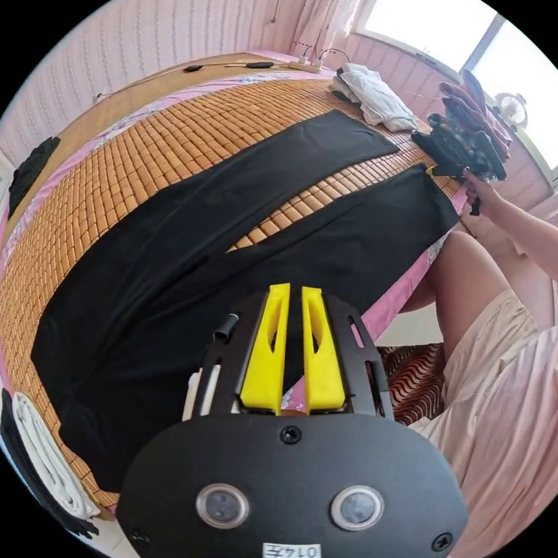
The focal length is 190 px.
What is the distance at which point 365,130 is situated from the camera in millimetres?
474

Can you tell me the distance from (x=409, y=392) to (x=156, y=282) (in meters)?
0.513

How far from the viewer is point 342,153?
1.329 feet

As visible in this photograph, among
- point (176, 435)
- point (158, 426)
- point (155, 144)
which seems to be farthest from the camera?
point (155, 144)

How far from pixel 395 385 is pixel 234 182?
558 mm

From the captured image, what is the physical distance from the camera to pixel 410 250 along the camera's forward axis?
0.325 metres

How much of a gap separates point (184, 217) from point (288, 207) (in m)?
0.183

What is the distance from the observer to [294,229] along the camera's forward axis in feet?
0.996

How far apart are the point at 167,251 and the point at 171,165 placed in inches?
9.73

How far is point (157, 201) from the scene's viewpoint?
30.6cm

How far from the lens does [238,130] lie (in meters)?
0.416

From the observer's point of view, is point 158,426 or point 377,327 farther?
point 377,327

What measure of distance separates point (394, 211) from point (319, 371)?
0.410 metres

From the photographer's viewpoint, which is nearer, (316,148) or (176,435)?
(176,435)

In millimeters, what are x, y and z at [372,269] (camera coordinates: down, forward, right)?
(-16, 294, 157)

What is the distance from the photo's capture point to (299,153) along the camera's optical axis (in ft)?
1.258

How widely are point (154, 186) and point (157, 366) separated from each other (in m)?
0.357

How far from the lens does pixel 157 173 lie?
35.0 cm

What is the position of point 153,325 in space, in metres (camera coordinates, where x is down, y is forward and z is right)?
(0.063, 0.232, -0.180)

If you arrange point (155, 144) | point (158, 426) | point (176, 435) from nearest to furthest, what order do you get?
point (176, 435) < point (158, 426) < point (155, 144)

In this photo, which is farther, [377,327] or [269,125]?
[269,125]

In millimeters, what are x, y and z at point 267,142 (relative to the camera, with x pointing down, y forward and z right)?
(-325, 388, -35)

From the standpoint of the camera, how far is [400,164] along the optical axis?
1.423 feet
